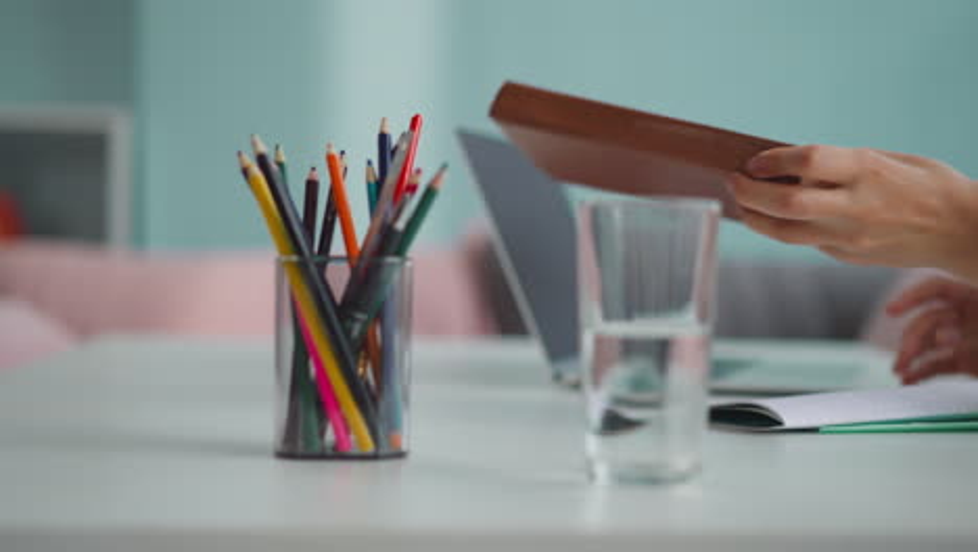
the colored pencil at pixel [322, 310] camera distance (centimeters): 89.2
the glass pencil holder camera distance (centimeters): 88.9
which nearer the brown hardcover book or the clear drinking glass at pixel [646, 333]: clear drinking glass
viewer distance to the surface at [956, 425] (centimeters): 102.9
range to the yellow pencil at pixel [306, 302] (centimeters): 89.4
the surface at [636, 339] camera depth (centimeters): 79.8
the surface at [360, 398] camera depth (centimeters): 89.1
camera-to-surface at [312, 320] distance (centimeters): 89.1
